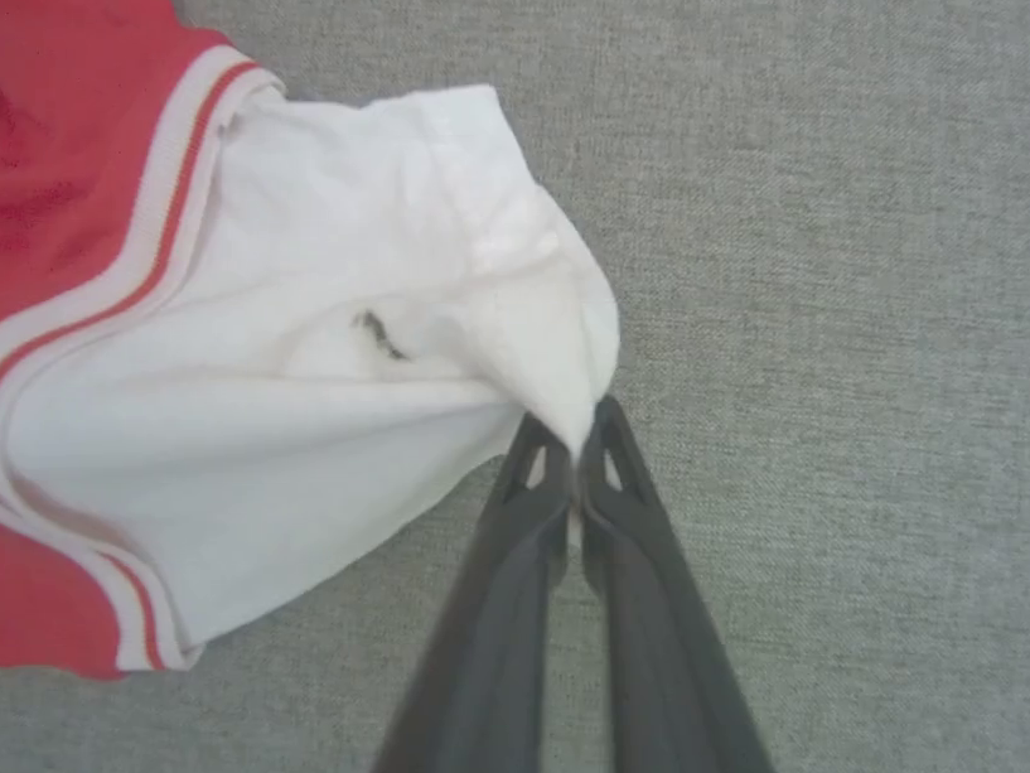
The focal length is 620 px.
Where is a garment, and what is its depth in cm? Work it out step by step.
Pixel: (154, 299)
Edges: (179, 23), (179, 667)
Apparent size = 667 - 23 = 644 px
Physical size ≈ 14.4 cm
Depth = focal length × physical size / apparent size = 620 × 14.4 / 644 = 13.9 cm
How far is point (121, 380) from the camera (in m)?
0.117
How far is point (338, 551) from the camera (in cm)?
12.9
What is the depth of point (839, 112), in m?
0.138
